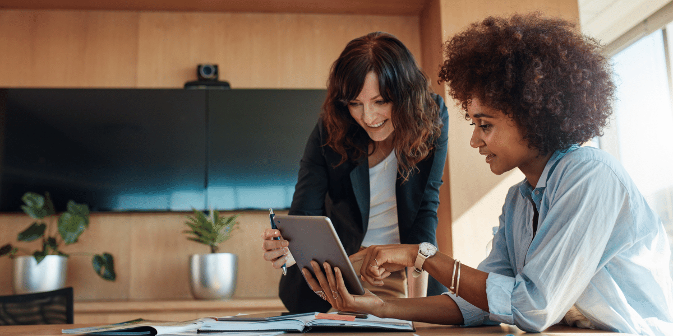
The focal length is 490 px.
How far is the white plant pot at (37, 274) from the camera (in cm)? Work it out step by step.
Endpoints: (13, 274), (66, 274)
True size ≈ 30.0 cm
Size in pixels = 66 - 13 = 53 px
Distance from the camera = focal length · true size / size in pixels = 490 · 30.0 / 53 = 277.4 cm
